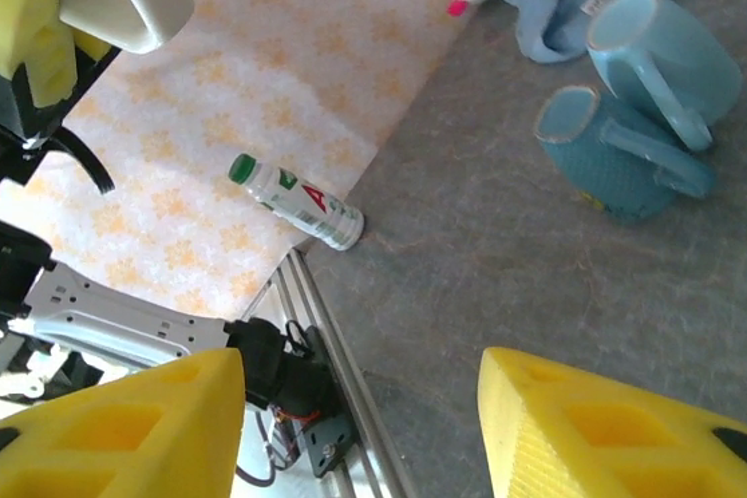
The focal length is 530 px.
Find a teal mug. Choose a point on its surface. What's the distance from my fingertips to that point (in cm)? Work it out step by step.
Where the fingertips would meet: pixel (362, 371), depth ≈ 9.3 cm
Teal mug: pixel (617, 155), depth ≈ 37.8 cm
Ahead = object depth - fingertip depth = 37.8 - 9.3 = 28.5 cm
Right of the fingertips ≈ 18.6 cm
Down from the fingertips ≈ -4.9 cm
Straight-line distance = √(ahead² + right² + down²) = √(28.5² + 18.6² + (-4.9)²) = 34.4 cm
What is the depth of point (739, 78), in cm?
40.5
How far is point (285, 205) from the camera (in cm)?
70.0
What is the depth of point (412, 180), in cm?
71.9
